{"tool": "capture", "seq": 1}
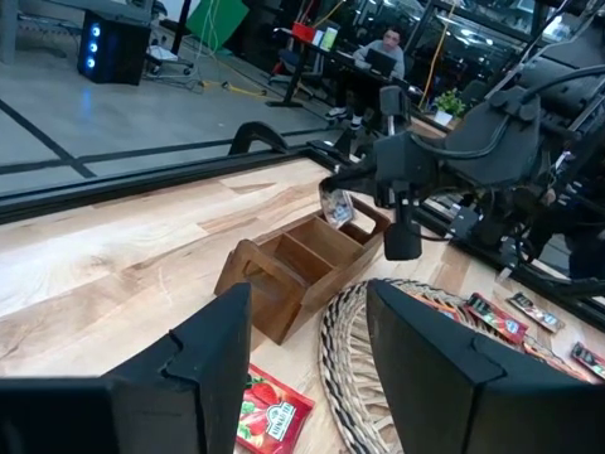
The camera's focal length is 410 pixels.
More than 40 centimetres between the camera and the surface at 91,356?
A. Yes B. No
B
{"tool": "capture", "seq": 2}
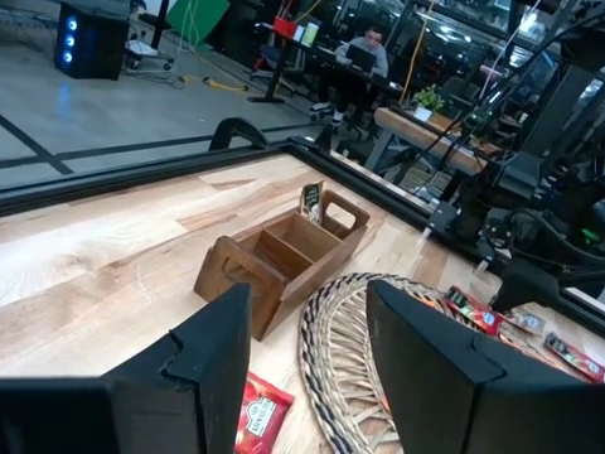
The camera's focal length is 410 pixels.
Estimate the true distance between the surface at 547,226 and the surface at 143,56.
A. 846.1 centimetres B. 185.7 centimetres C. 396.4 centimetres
C
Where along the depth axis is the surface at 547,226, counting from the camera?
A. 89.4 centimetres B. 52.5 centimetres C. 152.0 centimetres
B
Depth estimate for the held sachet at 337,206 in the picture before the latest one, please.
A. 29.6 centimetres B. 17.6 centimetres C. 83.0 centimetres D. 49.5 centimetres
D
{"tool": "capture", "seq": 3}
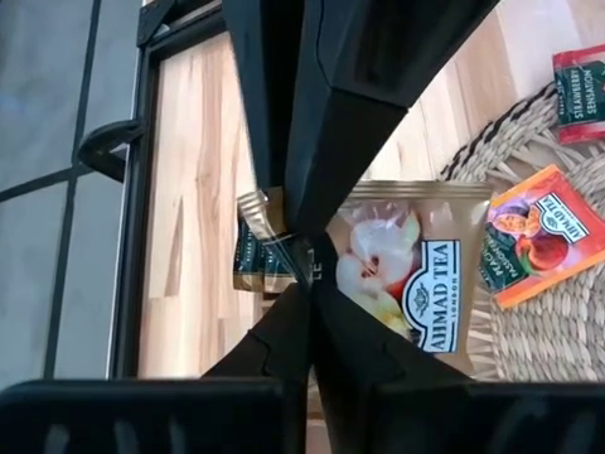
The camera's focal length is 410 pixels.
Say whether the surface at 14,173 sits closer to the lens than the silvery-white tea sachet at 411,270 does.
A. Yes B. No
B
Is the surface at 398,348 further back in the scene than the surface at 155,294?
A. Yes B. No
B
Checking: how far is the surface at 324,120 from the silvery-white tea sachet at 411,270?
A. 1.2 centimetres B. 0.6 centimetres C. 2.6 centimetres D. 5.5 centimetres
D
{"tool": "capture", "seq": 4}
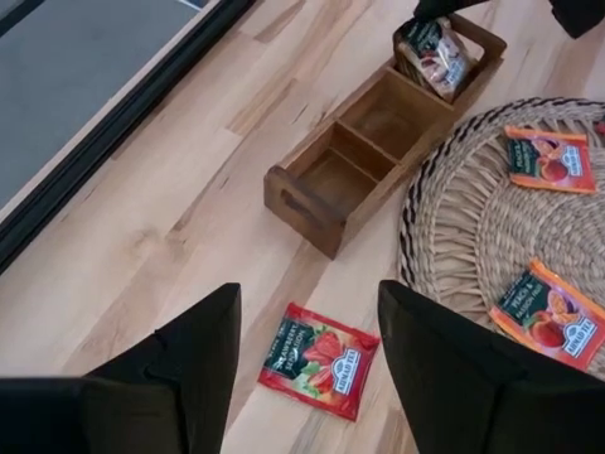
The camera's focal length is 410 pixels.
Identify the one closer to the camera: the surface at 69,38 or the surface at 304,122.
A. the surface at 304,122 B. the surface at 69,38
A
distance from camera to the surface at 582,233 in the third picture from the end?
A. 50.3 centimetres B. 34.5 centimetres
A
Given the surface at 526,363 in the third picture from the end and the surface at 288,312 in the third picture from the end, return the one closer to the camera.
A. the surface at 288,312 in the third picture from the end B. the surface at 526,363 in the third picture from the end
B
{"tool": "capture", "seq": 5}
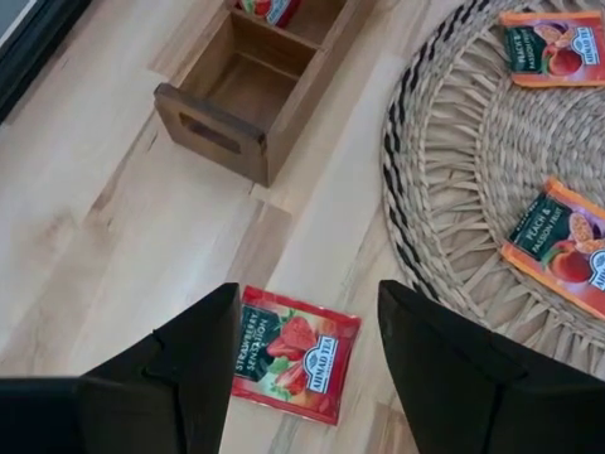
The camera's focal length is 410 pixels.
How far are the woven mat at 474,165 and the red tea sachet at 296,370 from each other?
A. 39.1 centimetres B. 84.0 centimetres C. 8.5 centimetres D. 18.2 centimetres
D
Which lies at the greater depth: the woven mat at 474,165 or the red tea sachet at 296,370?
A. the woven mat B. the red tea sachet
A
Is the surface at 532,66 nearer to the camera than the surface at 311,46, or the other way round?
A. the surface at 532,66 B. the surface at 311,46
B
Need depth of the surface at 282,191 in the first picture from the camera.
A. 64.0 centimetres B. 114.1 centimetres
A
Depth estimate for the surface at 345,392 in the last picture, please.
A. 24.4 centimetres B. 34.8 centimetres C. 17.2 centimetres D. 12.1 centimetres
A
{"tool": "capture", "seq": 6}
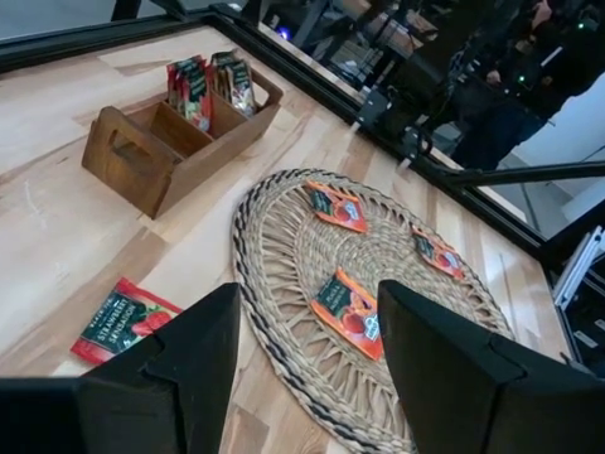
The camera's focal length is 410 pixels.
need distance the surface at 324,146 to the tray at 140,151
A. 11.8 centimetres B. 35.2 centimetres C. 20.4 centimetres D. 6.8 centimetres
B
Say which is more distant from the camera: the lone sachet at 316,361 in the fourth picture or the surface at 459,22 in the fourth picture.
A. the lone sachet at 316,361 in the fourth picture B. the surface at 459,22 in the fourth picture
B
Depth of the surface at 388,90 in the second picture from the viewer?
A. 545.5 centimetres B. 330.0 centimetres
B
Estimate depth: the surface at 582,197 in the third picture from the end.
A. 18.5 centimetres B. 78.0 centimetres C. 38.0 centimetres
C
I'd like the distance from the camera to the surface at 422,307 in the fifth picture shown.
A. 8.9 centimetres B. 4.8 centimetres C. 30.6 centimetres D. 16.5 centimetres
A
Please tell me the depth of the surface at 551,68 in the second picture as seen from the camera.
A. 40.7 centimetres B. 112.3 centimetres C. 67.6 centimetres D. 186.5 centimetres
C
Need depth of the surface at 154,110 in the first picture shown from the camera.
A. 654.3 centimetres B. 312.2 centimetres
B
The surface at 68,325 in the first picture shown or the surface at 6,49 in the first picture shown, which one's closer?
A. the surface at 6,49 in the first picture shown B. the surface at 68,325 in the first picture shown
B
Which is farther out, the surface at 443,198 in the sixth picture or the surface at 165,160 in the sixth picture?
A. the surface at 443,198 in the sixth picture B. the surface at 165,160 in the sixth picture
A
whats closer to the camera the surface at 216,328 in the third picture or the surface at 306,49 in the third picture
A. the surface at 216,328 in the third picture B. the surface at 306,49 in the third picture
B
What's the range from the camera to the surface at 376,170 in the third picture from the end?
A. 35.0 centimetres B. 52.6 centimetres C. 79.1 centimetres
A
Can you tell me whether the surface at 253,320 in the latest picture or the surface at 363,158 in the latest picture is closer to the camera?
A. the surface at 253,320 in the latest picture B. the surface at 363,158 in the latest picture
A
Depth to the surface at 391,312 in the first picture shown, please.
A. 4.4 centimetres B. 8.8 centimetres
B
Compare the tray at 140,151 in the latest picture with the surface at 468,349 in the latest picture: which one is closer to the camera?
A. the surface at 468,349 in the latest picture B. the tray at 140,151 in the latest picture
A
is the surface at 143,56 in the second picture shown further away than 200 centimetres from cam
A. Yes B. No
A
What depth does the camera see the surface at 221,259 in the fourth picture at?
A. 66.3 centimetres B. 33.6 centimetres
B
